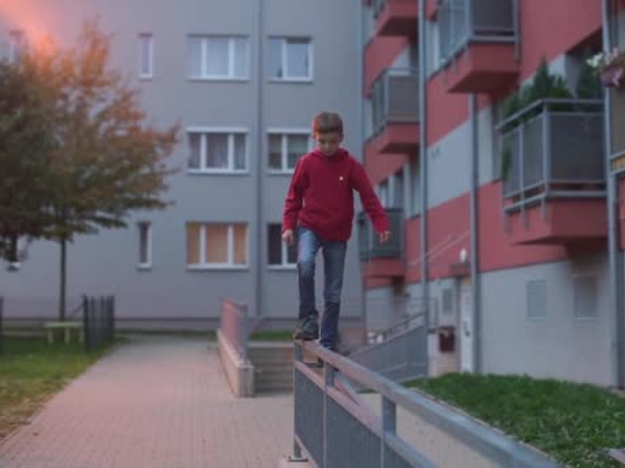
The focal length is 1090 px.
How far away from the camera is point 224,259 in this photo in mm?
35430

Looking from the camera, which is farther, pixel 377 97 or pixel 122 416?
pixel 377 97

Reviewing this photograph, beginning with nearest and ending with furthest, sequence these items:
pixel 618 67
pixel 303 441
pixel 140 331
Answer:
pixel 303 441 → pixel 618 67 → pixel 140 331

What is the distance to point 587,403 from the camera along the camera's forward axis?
472 inches

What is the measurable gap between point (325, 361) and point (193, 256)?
95.9 feet

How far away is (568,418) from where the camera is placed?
10.8 meters

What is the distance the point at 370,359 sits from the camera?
63.4ft

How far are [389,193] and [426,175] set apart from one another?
550cm

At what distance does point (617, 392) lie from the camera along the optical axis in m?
13.6

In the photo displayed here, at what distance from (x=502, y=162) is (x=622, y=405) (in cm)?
546

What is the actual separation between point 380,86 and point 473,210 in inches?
275

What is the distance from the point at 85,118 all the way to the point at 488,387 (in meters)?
15.9

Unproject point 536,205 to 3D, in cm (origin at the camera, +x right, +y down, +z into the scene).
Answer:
(314, -39, 1515)

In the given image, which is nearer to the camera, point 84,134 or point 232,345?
point 232,345

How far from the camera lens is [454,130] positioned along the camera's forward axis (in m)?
22.6

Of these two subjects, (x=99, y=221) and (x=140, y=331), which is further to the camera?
(x=140, y=331)

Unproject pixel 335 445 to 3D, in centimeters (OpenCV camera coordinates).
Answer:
(13, 119, 613)

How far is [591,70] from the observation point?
1475 cm

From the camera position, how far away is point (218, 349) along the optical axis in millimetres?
24680

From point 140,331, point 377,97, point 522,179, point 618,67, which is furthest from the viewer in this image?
point 140,331

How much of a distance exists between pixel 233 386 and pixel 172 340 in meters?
13.3

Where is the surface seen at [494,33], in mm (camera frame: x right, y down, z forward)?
(3130, -3462, 18670)

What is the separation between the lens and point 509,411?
11770 mm
